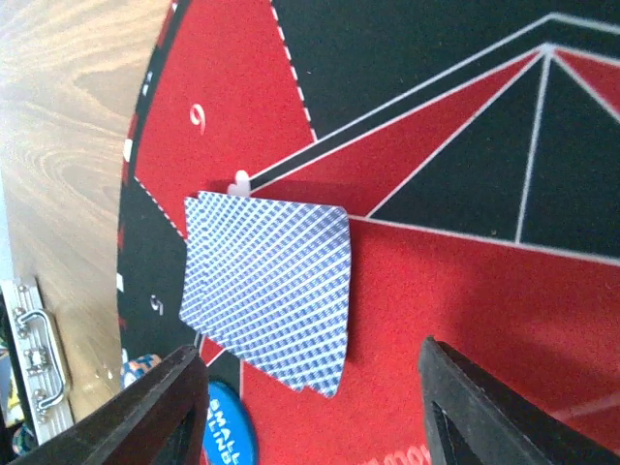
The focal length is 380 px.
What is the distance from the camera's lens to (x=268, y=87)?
0.136 meters

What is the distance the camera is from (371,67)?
0.106 meters

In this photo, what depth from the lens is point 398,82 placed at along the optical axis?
0.101 m

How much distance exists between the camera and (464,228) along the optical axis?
94mm

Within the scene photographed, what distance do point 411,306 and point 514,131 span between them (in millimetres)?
52

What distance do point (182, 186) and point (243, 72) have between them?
6.8cm

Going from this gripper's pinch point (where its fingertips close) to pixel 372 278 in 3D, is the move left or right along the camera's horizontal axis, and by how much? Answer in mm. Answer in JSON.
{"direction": "right", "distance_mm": 18}

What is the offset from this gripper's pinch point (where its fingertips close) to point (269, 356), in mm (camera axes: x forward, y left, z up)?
(49, 16, -14)

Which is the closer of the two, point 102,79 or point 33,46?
point 102,79

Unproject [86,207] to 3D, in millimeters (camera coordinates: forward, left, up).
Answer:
(294, 176, 21)

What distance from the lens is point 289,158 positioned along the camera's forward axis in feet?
0.436

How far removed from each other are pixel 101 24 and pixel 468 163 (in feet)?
0.807

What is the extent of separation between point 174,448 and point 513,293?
8.4cm

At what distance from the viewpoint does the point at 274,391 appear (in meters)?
0.156

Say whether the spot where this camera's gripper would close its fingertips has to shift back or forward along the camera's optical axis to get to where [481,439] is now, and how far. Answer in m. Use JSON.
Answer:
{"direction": "back", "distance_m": 0.030}

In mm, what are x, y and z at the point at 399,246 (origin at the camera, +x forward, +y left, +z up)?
(108, -25, -4)

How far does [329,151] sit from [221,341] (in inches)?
3.85

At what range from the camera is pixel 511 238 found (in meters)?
0.087

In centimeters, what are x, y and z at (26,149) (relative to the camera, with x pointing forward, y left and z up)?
(40.5, 30.8, 9.1)

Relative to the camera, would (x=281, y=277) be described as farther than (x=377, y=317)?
Yes

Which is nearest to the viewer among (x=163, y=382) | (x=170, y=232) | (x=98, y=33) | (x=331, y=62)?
(x=163, y=382)

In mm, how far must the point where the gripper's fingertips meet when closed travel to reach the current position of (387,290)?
32

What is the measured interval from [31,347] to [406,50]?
490mm

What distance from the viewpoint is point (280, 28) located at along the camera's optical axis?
0.419 ft

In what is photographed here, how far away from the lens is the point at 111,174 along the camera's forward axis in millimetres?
250

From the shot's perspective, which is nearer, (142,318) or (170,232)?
(170,232)

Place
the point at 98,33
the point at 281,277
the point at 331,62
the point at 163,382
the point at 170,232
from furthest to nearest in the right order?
the point at 98,33, the point at 170,232, the point at 281,277, the point at 331,62, the point at 163,382
